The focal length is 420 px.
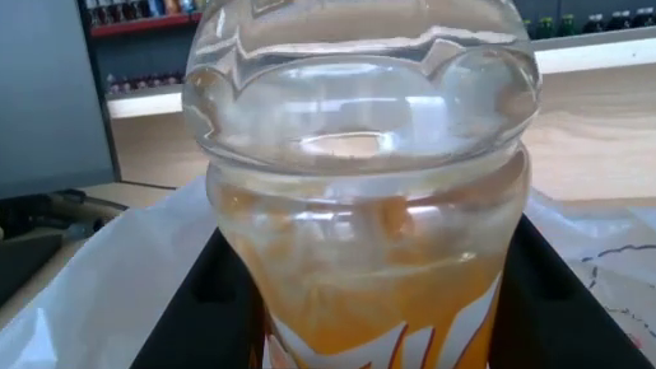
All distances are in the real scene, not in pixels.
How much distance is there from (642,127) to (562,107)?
8.6cm

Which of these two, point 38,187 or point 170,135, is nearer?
point 38,187

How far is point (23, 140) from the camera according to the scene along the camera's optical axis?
0.41 metres

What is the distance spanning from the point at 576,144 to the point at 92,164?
1.678 feet

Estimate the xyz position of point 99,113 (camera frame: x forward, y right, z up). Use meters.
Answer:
(0.411, -0.222, 0.069)

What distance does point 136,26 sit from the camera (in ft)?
5.23

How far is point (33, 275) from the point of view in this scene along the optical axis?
0.48m

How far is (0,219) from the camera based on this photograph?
0.57 metres

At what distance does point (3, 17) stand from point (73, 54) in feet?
0.23

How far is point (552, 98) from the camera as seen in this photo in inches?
17.37

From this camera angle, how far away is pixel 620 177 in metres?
0.46

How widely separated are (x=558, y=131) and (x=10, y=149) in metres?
0.57

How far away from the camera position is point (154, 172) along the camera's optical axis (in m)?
0.57

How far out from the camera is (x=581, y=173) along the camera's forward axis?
0.46 m

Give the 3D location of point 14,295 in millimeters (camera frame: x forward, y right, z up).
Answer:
(440, -329, -117)
